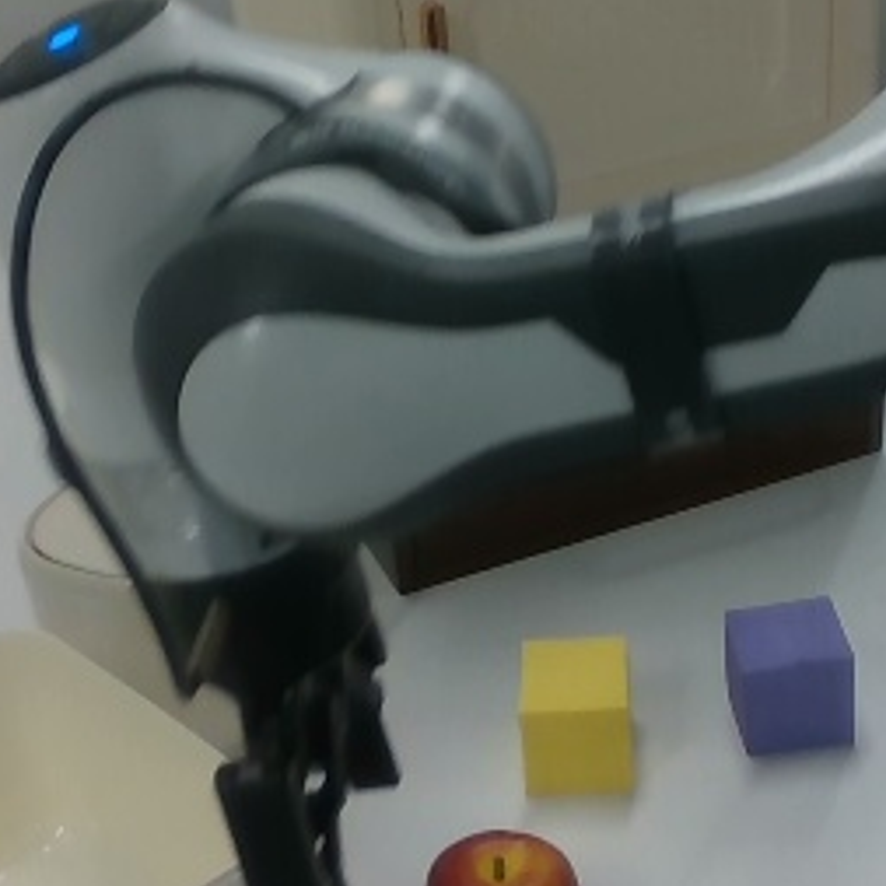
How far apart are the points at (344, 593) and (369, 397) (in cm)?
20.0
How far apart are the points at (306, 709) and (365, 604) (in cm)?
4.4
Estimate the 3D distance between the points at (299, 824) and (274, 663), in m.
0.056
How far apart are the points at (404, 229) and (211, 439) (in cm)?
7.7
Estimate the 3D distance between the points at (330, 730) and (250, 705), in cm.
3.5
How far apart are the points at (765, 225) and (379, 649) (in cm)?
36.7
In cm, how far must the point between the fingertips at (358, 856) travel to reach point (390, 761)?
4.5
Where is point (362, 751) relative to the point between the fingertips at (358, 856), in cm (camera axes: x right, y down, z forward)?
0.0, -3.8, 2.7
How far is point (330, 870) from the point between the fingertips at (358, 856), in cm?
7.2
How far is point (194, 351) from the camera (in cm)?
57.0
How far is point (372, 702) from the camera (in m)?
0.854
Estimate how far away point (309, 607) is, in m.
0.741
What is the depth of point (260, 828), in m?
0.743
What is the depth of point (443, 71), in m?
0.663
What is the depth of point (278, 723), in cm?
75.9
